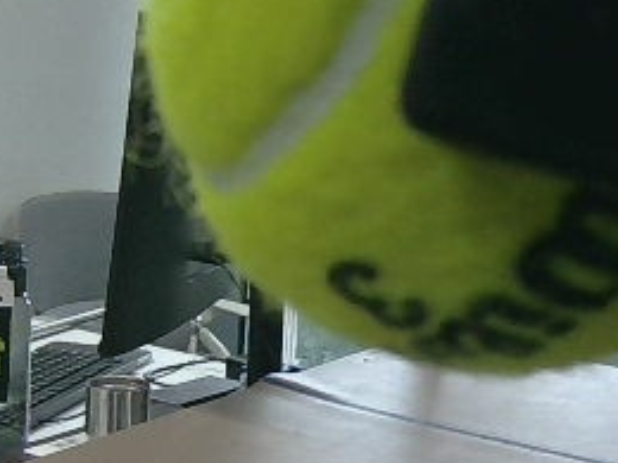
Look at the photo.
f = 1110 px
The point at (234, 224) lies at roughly 15.5 cm from the camera.
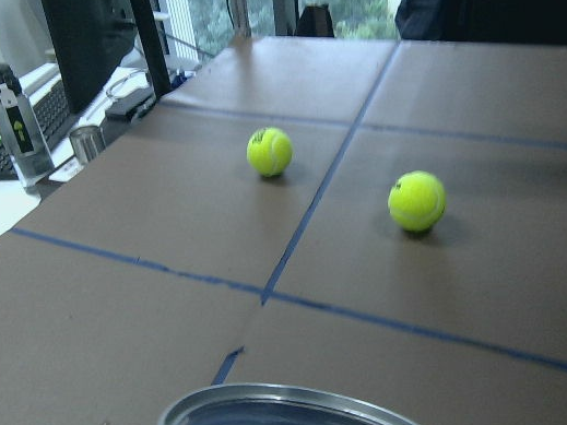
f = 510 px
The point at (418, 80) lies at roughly 99.9 cm from the camera.
